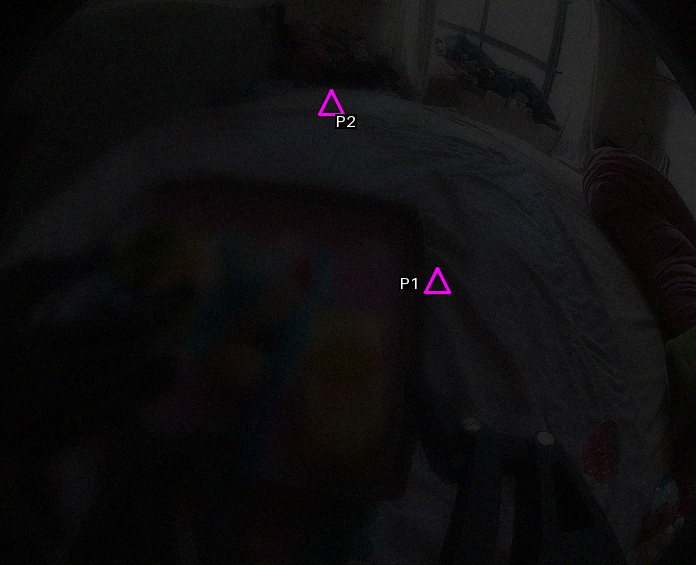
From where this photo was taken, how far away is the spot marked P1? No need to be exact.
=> Estimated at 0.21 metres.
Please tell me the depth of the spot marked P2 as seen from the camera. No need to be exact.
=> It's 0.75 metres away.
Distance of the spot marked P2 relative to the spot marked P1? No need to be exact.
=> The distance is about 0.89 metres.
